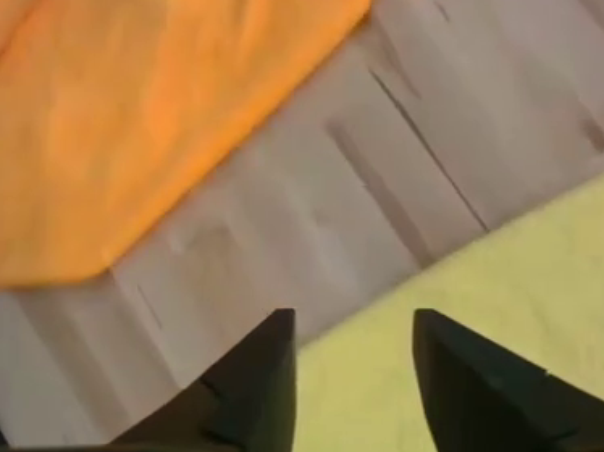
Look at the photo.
Approach-axis distance from fingertips to the orange towel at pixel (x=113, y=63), please. I need it in metres. A rough figure will do. Answer: 0.29
Right or left: which way to slide the gripper toward the orange towel? Answer: left
quick one: wrist camera frame, up or down for the fingers to point at the orange towel Answer: up
